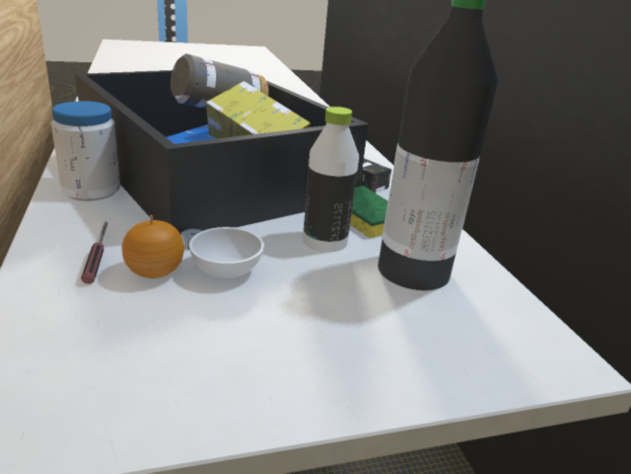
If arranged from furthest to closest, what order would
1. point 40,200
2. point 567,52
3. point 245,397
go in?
1. point 567,52
2. point 40,200
3. point 245,397

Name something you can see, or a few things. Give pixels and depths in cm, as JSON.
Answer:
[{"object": "bottle", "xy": [330, 184], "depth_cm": 62.1}, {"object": "bowl", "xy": [226, 250], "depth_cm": 62.8}, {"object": "screwdriver", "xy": [94, 259], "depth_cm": 57.7}, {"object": "jar", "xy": [208, 79], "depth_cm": 77.7}]

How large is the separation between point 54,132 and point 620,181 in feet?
2.618

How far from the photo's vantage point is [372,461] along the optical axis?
3.955 ft

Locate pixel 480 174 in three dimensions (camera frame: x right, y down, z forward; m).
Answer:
(0.350, -0.133, 1.121)

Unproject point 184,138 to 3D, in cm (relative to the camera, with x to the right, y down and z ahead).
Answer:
(-19.2, -14.4, 77.8)

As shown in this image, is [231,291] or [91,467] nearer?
[91,467]

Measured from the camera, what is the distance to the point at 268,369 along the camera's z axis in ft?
1.538

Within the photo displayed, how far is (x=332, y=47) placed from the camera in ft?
6.571

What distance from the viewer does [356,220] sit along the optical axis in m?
0.721

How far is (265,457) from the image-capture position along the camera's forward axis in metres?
0.395

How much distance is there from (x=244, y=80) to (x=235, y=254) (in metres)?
0.325

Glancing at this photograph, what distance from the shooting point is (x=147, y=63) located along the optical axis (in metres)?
1.575

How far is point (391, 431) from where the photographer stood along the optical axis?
1.382 feet

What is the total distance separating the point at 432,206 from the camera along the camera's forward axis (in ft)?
1.823

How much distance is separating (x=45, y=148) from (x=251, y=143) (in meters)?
1.421

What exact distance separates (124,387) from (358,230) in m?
0.385

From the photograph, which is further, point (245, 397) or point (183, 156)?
point (183, 156)
